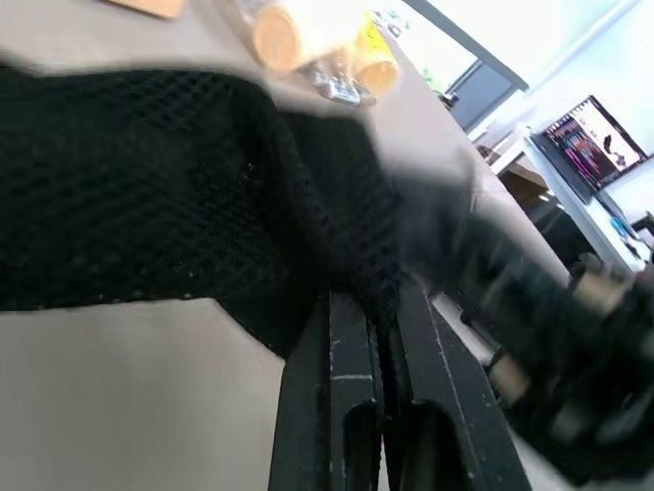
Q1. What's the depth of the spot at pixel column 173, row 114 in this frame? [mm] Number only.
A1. 89

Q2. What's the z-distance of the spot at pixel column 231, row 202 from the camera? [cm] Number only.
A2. 8.3

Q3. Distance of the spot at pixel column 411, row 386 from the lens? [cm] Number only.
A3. 6.0

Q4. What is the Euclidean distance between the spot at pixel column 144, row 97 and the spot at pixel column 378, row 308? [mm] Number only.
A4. 70

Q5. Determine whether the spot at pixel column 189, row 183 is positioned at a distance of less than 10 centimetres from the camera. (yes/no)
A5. yes

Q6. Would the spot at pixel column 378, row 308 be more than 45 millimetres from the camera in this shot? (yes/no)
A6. yes

